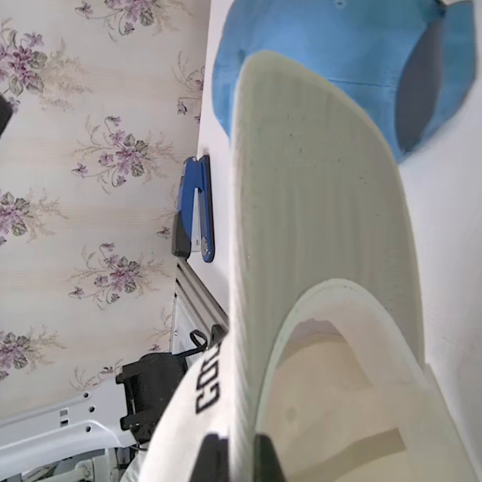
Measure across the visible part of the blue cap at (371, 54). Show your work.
Physical size ≈ 16.6 cm
Endpoints: (223, 31), (475, 70)
Size in the image = √((475 - 223)² + (70 - 31)²) = 255 px
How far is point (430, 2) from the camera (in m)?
0.250
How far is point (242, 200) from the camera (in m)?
0.100
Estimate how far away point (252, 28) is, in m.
0.277
